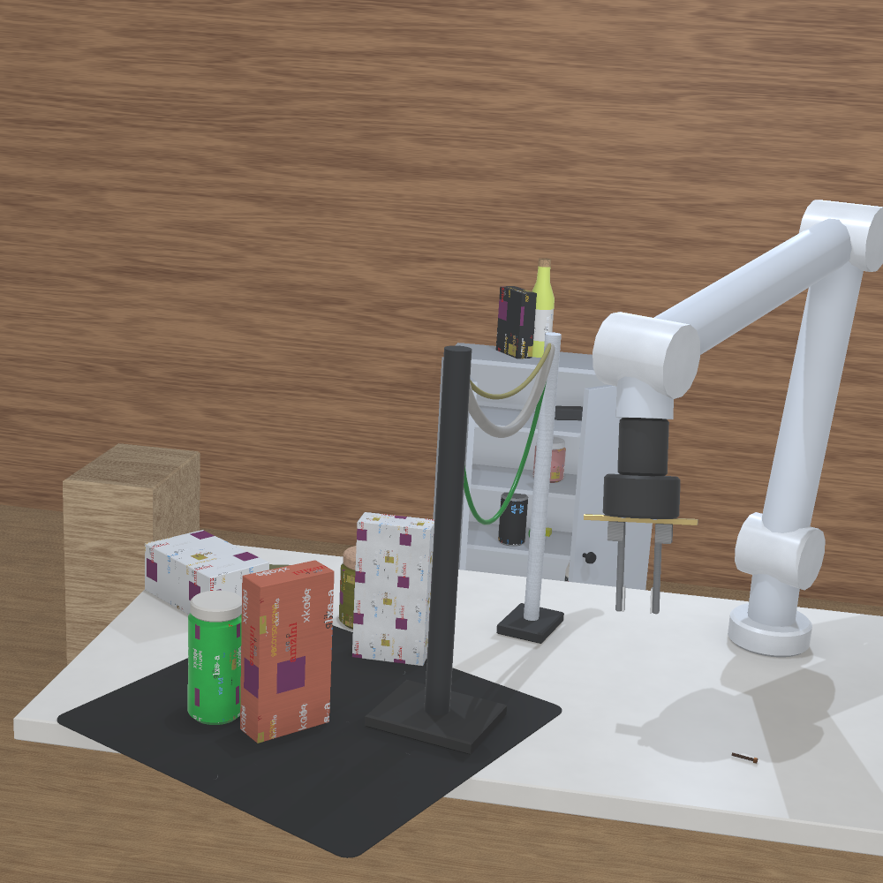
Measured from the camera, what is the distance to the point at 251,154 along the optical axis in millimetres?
3854

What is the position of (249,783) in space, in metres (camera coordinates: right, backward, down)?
(-0.196, -1.372, 0.350)

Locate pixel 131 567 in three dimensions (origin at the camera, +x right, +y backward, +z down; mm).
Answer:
(-641, -2773, 260)

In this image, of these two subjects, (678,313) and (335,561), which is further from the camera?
(335,561)

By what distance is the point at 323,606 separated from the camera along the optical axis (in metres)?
1.460

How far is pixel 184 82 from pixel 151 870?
90.13 inches

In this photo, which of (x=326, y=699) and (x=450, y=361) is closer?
(x=450, y=361)

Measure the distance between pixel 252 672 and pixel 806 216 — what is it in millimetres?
887

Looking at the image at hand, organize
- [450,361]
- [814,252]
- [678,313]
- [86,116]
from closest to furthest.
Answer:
[450,361], [678,313], [814,252], [86,116]

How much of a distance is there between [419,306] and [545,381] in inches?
88.57

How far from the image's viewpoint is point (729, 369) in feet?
12.358

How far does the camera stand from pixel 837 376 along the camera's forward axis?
170.4 centimetres

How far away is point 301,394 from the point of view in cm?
401.7

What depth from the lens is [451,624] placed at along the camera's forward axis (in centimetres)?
147.9

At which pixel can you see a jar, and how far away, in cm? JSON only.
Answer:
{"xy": [215, 657], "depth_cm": 145.8}

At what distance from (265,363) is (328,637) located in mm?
2608

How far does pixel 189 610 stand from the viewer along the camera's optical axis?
177.0 centimetres

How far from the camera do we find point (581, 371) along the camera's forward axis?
3.102 meters
